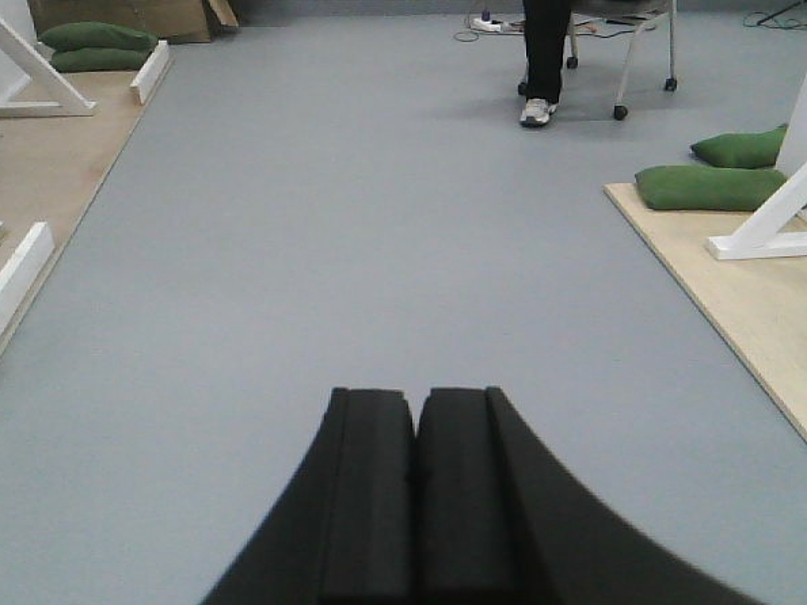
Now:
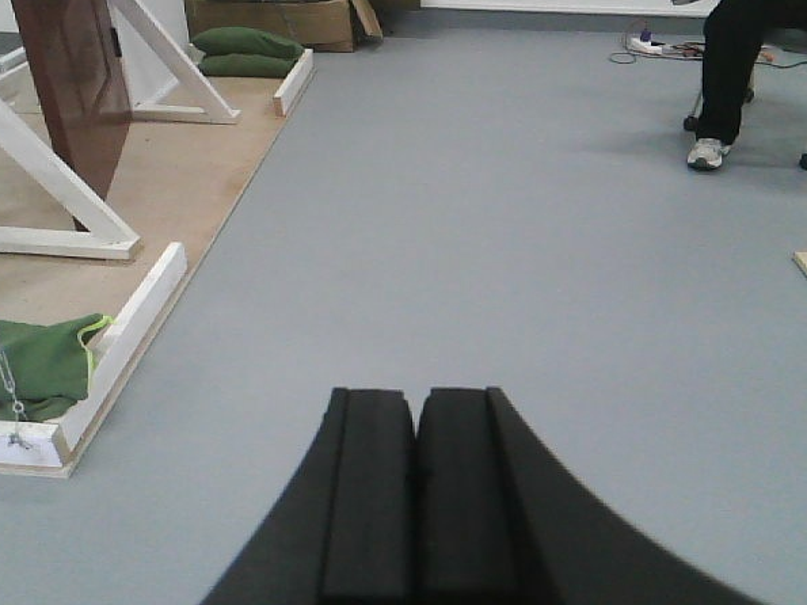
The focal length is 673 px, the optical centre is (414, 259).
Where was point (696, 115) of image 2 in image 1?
[526, 81]
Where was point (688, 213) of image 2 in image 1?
[521, 163]
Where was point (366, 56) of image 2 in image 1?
[224, 45]
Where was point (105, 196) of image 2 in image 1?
out of view
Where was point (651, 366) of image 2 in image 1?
[488, 284]
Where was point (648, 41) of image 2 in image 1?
[489, 20]
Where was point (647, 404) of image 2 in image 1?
[484, 313]
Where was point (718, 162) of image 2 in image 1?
[545, 118]
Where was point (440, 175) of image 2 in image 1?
[300, 147]
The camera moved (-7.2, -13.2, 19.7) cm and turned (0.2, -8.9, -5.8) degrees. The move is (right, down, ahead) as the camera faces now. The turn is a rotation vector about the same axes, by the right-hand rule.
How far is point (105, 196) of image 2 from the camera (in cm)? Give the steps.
Match in image 1: out of view, so can't triangulate
Depth by eye ≈ 204.1 cm
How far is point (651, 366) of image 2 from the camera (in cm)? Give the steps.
Match in image 1: (488, 284)
Lens distortion: small
With the camera's turn undone = (488, 284) rotated by (-0.2, 8.9, 5.8) degrees = (593, 300)
Disparity in y = 300 - 366 = -66 px
Pixels from centre = 300 - 259 = 41 px
Depth = (focal length * move down - pixels from centre * move ahead) / disparity = (673 * (-13.2) - 41 * 19.7) / (-66) = (-8883.6 - 807.7) / (-66) = -9691.3 / (-66) = 146.8 cm
